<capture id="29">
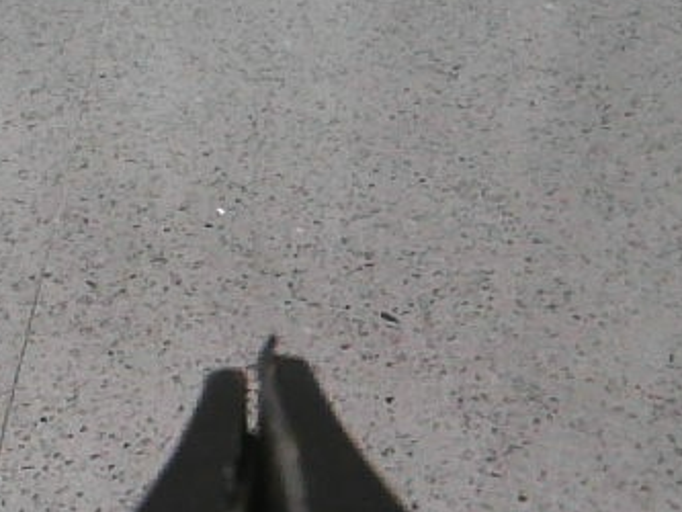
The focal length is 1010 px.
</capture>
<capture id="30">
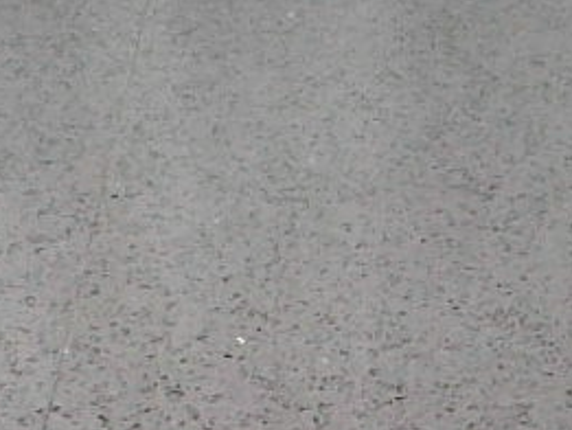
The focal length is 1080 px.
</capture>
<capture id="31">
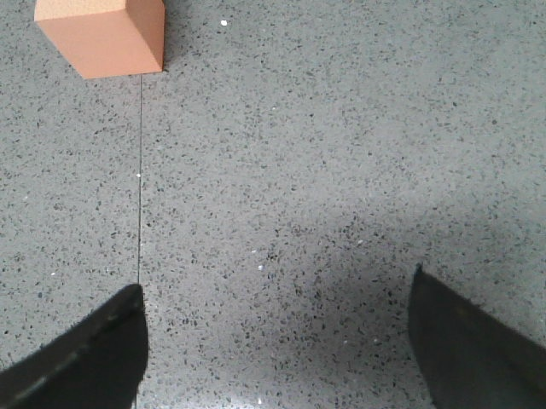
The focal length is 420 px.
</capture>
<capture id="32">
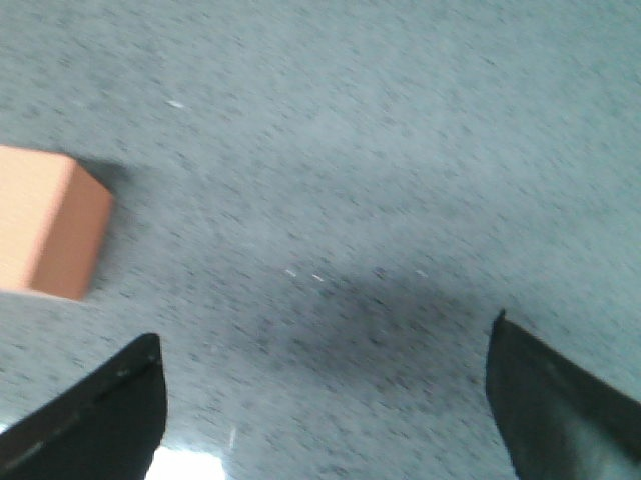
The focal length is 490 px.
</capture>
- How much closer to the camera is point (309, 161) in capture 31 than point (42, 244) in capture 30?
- 155 millimeters.
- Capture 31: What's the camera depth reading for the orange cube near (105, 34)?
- Around 273 millimeters.
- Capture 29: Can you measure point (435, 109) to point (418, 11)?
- Around 79 millimeters.
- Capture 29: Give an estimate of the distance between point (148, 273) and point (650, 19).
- Around 271 millimeters.
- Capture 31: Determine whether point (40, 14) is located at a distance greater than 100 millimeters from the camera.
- Yep.
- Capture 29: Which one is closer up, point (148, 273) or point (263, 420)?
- Point (263, 420).
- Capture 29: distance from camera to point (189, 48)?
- Around 462 millimeters.
